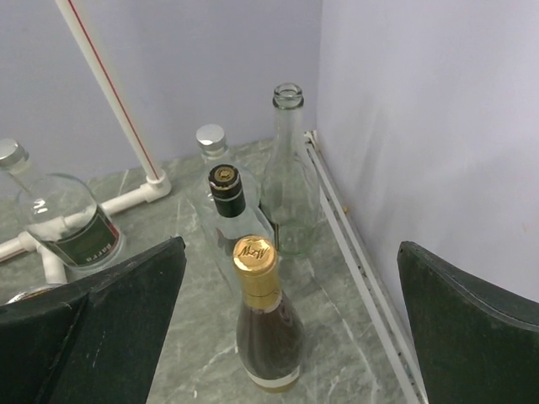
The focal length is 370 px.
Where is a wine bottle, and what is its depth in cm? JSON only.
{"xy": [238, 220], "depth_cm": 36.8}
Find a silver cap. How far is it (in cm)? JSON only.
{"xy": [6, 151], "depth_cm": 40.0}
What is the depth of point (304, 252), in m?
0.60
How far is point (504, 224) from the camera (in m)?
0.31
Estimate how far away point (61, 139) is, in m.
0.61
